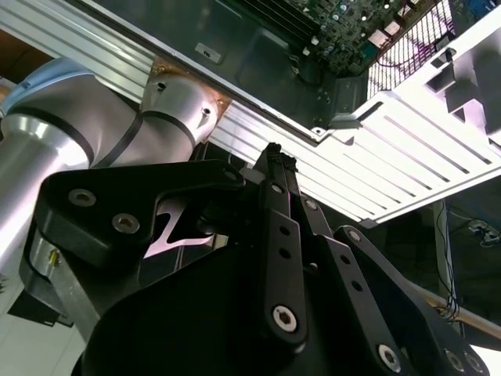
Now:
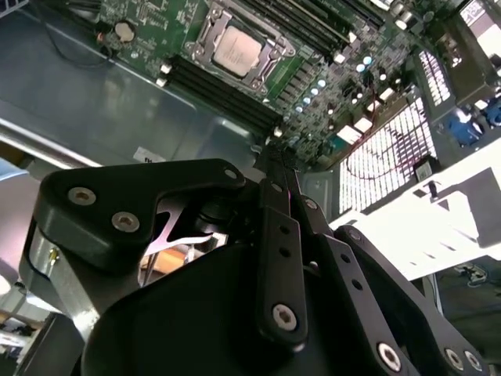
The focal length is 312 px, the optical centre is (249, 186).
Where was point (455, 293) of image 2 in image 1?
[467, 253]
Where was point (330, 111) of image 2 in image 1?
[364, 18]
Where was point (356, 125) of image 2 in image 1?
[386, 29]
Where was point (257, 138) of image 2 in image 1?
[295, 48]
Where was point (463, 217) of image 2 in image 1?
[478, 135]
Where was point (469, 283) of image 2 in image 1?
[482, 243]
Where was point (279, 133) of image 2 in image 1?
[316, 41]
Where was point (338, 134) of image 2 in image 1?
[369, 39]
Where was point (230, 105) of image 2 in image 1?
[273, 15]
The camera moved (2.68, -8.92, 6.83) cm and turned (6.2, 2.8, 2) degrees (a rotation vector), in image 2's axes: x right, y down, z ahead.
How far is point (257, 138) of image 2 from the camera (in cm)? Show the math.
Same point in image 1: (295, 48)
Lens distortion: small
Corrected for the turn = (295, 48) rotated by (-6.2, -2.8, -2) degrees = (274, 86)
Disparity in y = 86 - 138 = -52 px
Pixels from centre = 86 - 186 = -100 px
Depth = (focal length * move down - pixels from centre * move ahead) / disparity = (312 * (-8.92) - (-100) * 6.83) / (-52) = (-2783.04 - (-683)) / (-52) = -2100.04 / (-52) = 40.4 cm
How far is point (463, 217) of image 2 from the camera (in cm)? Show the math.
Same point in image 1: (478, 135)
Lens distortion: small
Corrected for the turn = (478, 135) rotated by (-6.2, -2.8, -2) degrees = (451, 163)
Disparity in y = 163 - 217 = -54 px
Pixels from centre = 163 - 186 = -23 px
Depth = (focal length * move down - pixels from centre * move ahead) / disparity = (312 * (-8.92) - (-23) * 6.83) / (-54) = (-2783.04 - (-157.09)) / (-54) = -2625.95 / (-54) = 48.6 cm
